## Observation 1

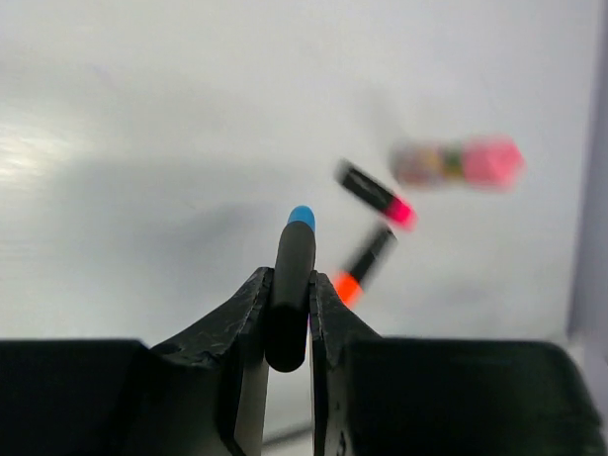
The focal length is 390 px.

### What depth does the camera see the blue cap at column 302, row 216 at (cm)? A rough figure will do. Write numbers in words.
Seventeen centimetres

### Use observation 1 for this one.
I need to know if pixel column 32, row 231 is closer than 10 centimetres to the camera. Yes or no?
No

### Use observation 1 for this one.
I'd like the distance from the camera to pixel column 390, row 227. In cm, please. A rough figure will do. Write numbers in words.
Forty-four centimetres

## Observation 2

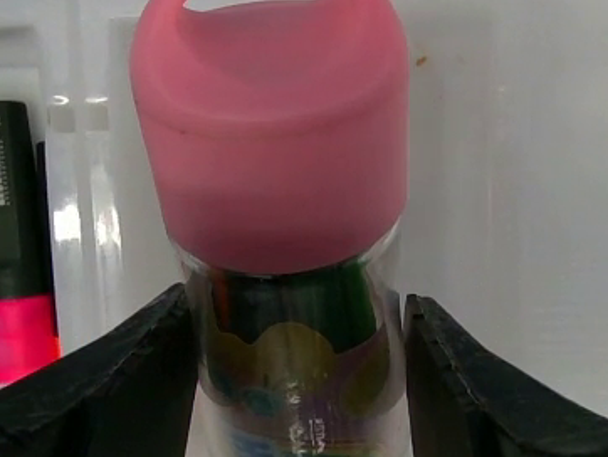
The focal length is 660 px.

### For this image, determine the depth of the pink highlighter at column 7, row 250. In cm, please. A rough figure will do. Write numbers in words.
Twenty-five centimetres

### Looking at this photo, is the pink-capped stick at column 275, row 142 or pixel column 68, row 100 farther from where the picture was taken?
Pixel column 68, row 100

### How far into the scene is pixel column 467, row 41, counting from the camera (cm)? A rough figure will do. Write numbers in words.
Eighteen centimetres

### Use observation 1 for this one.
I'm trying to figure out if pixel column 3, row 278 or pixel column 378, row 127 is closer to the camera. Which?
Pixel column 3, row 278

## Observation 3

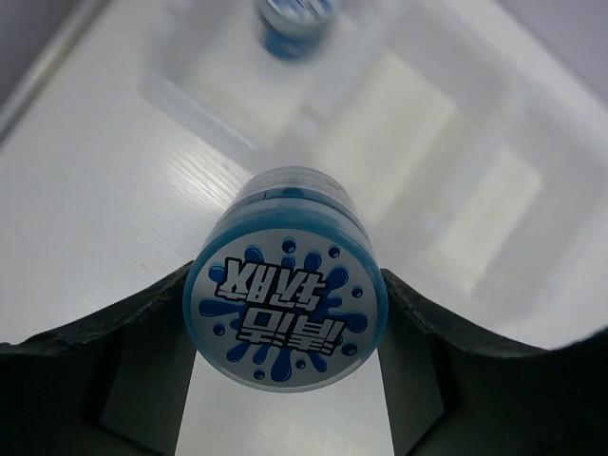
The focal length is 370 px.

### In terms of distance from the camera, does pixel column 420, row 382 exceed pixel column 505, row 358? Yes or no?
Yes

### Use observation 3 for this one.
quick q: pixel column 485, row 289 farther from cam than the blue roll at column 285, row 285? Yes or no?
Yes

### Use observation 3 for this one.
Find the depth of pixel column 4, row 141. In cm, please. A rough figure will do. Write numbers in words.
Thirty-one centimetres

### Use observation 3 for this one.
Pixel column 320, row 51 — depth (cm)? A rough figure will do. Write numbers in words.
Thirty-four centimetres

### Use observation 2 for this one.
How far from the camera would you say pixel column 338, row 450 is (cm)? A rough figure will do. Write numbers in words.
Thirteen centimetres

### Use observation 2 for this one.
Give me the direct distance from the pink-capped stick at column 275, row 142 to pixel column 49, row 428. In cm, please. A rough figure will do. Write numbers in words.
Five centimetres

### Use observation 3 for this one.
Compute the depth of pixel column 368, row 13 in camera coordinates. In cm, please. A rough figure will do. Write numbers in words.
Thirty-four centimetres

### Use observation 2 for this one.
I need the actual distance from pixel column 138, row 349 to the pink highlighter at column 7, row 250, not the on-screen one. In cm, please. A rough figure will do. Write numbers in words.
Sixteen centimetres

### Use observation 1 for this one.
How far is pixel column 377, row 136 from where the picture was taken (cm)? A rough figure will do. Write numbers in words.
Forty-two centimetres

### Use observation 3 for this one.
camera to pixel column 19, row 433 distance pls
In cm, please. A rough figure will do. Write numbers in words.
Six centimetres

